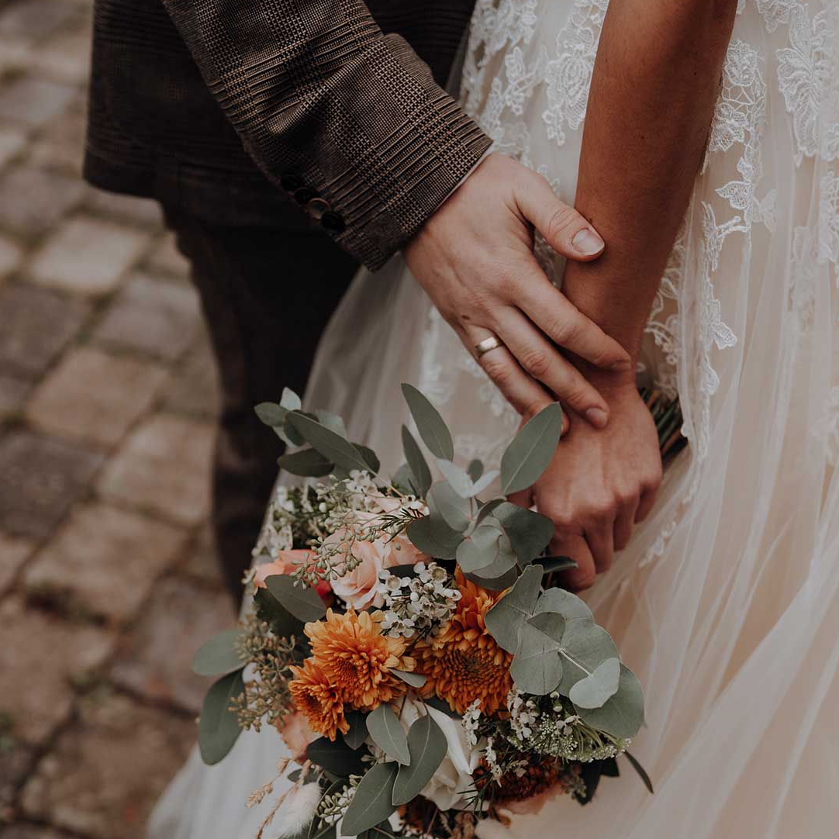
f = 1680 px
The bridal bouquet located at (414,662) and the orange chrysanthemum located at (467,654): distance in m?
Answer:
0.032 m
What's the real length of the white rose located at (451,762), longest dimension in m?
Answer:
0.068 m
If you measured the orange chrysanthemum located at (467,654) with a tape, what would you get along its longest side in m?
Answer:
0.080 m
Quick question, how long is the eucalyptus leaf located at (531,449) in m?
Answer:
0.060 m
